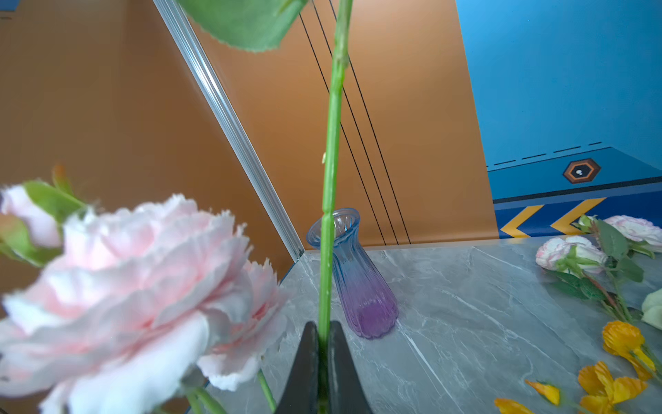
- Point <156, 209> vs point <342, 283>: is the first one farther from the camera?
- nope
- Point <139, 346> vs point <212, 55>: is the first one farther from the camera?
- nope
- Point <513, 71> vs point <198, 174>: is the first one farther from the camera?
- nope
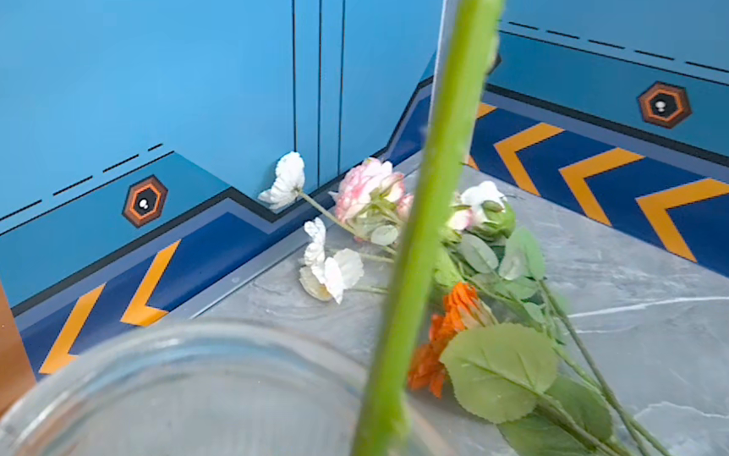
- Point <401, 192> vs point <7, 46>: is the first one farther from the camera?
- yep
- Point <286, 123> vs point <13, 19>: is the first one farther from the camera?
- yep
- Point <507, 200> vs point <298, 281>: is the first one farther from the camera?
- yep
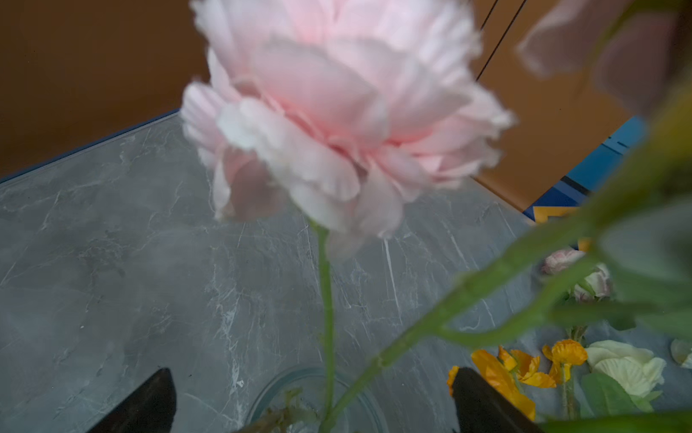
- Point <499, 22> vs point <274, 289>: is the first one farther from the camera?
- yep
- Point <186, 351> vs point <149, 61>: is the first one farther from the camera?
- nope
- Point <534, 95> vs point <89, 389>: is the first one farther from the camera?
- yep
